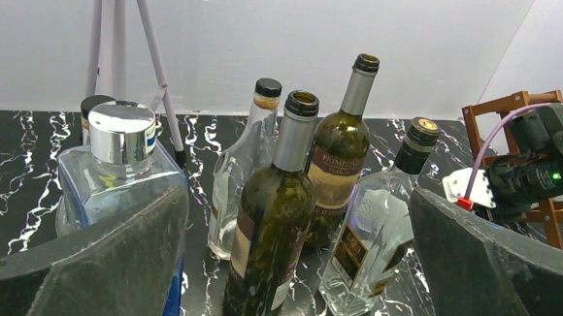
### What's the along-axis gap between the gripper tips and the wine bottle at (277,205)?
10.6 cm

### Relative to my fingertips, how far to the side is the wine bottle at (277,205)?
2.3 cm left

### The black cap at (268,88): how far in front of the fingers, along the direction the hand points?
22.8 cm

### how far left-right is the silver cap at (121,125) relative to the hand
9.6 cm left

